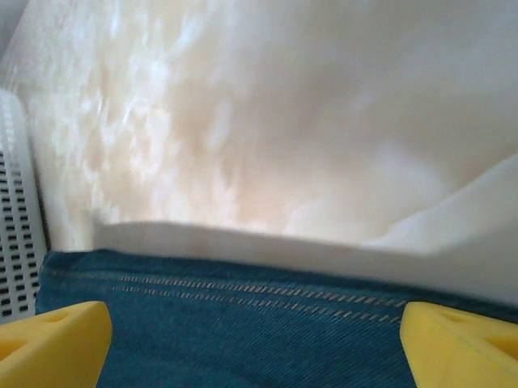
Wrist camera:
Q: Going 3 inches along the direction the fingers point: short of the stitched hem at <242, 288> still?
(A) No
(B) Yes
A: A
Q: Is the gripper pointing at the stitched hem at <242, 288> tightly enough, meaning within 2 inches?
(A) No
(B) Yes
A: B
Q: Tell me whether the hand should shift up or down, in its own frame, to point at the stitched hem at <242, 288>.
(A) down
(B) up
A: A
